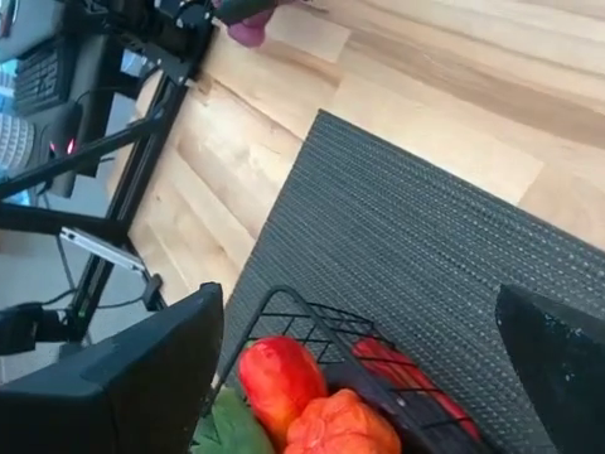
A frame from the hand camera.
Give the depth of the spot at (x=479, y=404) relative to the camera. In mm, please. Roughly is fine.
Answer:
307
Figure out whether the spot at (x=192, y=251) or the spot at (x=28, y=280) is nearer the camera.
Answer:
spot at (x=192, y=251)
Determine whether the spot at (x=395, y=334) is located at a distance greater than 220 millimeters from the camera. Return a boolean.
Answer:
true
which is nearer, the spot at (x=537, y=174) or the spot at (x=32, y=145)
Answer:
spot at (x=537, y=174)
